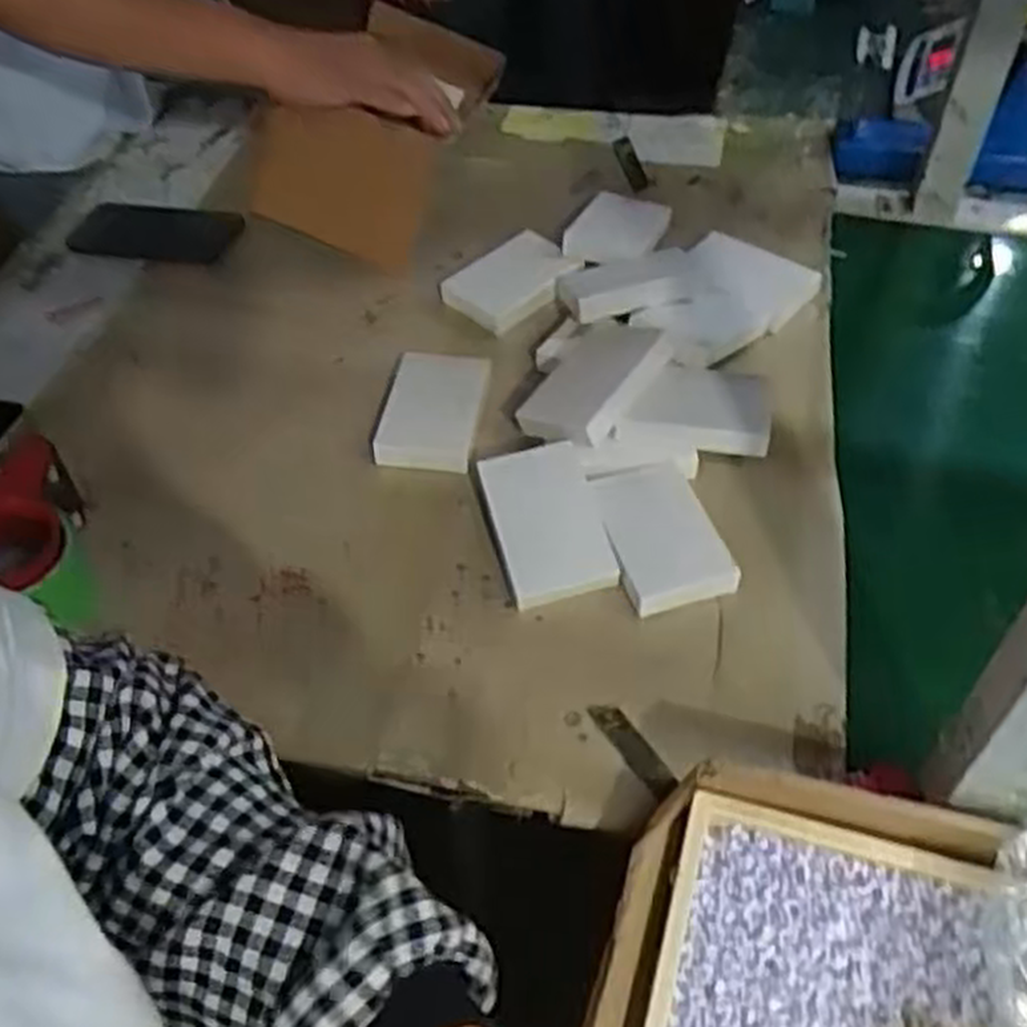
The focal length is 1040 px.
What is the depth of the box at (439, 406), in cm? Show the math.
Opposite edges: (444, 354), (415, 469)
Real size ≈ 9.2 cm
Size in the image = sqrt((444 - 415)^2 + (469 - 354)^2) = 119 px
Distance from the camera = focal length * real size / size in the image = 1040 * 9.2 / 119 = 80.4 cm
